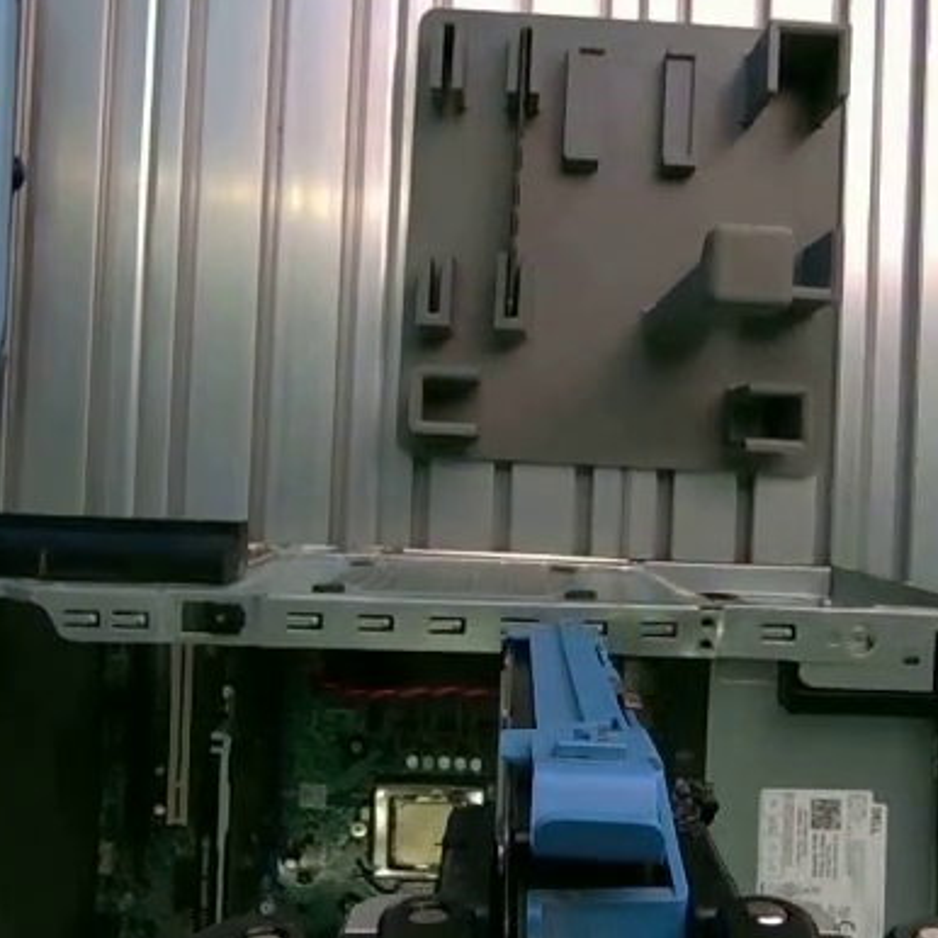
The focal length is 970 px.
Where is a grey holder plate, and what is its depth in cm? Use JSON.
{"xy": [625, 244], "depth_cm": 46.4}
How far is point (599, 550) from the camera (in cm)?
46.9
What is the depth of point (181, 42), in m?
0.47
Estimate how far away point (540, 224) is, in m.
0.46
